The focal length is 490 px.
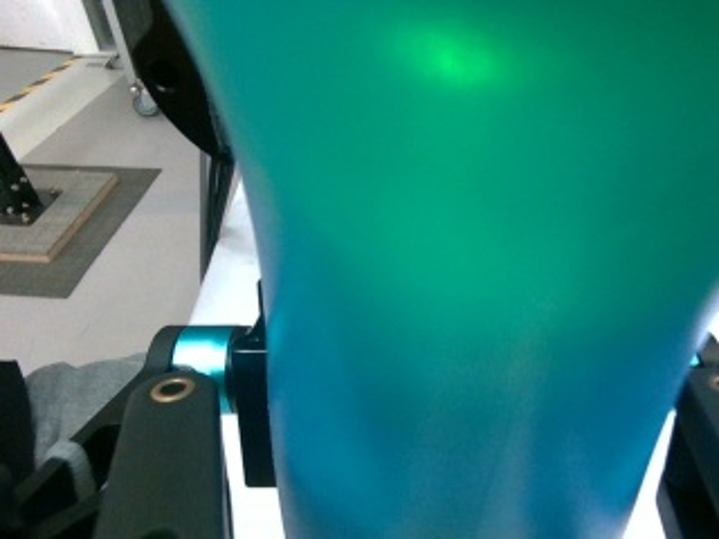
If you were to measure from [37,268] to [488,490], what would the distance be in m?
1.585

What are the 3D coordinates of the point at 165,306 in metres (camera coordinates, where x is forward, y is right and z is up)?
(1.247, -0.493, -0.094)

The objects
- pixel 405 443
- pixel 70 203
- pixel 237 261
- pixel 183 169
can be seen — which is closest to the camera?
pixel 405 443

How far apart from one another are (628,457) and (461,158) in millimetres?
49

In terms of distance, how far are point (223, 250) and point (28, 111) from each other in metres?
2.188

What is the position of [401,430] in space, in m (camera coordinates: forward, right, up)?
(0.060, 0.005, -0.020)

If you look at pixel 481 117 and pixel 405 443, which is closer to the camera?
pixel 481 117

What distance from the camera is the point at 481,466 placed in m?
0.061

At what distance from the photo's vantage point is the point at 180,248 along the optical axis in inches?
56.01

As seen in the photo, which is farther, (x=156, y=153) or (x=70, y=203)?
(x=156, y=153)

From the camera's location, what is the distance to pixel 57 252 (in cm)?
141.0

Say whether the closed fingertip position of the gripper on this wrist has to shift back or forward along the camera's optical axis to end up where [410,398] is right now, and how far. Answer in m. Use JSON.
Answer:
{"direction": "back", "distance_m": 0.055}

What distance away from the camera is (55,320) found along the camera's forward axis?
1218 mm

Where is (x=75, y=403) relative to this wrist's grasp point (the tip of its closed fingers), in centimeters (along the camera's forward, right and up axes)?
(21.7, -20.2, -8.3)

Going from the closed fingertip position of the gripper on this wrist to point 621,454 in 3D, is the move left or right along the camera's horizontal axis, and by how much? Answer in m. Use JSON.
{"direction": "right", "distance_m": 0.024}

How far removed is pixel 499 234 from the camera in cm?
4.6

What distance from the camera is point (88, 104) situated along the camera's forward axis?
2.186m

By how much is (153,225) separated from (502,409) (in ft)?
5.223

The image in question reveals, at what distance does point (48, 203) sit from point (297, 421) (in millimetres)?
1786

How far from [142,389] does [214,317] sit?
201mm

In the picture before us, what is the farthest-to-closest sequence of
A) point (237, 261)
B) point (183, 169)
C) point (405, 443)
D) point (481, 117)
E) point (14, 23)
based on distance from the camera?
point (14, 23), point (183, 169), point (237, 261), point (405, 443), point (481, 117)

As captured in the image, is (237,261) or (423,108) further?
(237,261)

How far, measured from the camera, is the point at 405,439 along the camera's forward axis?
0.199 ft

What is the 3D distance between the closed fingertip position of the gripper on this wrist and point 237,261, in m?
0.207

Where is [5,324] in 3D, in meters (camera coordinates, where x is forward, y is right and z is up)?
(1.211, -0.873, -0.136)

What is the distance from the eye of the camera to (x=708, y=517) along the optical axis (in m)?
0.066

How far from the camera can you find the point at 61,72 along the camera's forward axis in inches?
89.23
